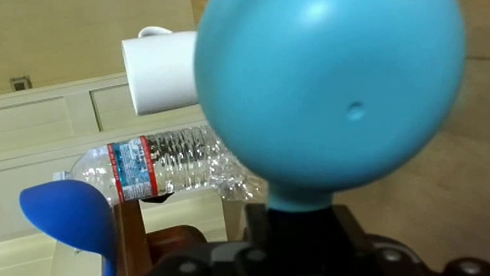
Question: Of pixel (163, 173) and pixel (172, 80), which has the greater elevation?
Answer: Pixel (163, 173)

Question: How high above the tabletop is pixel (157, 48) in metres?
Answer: Roughly 0.055 m

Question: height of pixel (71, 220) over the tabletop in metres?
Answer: Roughly 0.161 m

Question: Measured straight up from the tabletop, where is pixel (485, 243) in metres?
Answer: Roughly 0.000 m

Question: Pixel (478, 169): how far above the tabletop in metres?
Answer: Roughly 0.000 m

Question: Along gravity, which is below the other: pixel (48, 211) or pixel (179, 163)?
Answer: Pixel (179, 163)

